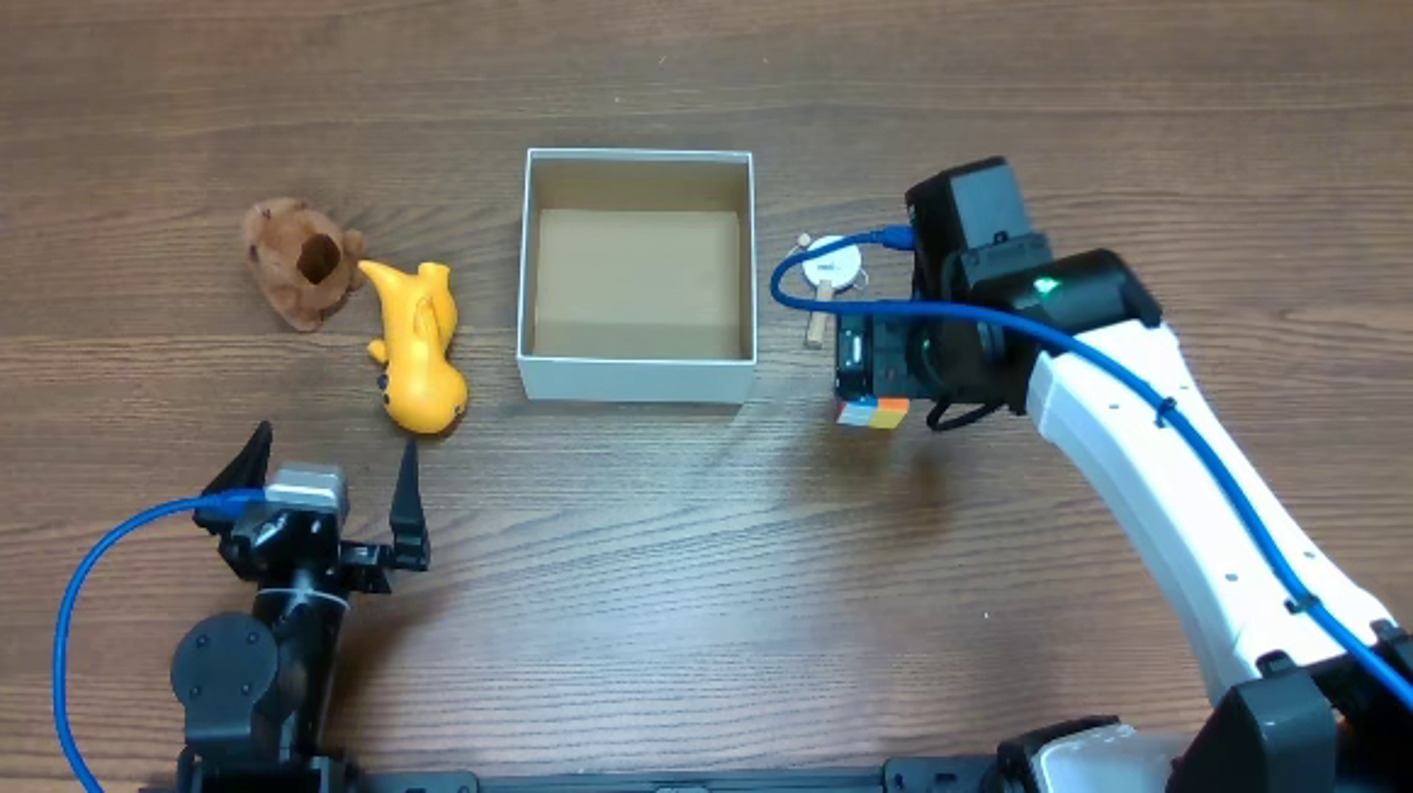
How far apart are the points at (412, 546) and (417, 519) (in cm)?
2.4
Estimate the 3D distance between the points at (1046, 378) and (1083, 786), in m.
0.26
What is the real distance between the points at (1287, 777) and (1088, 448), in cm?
16.5
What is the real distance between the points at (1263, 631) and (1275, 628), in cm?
0.5
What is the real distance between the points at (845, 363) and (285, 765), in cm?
42.7
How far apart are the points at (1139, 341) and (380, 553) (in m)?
0.45
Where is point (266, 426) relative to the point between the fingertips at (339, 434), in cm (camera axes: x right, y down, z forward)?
-4.7, -0.6, -1.1
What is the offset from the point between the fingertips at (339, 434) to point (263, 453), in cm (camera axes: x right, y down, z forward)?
-5.0, 1.3, -0.6
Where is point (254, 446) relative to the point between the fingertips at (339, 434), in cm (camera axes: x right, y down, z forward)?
-5.0, 0.6, -2.6
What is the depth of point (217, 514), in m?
0.70
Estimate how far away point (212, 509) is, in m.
0.70
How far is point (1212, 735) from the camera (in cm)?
43.7
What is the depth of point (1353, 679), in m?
0.44
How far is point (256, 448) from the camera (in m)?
0.74
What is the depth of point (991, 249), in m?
0.61
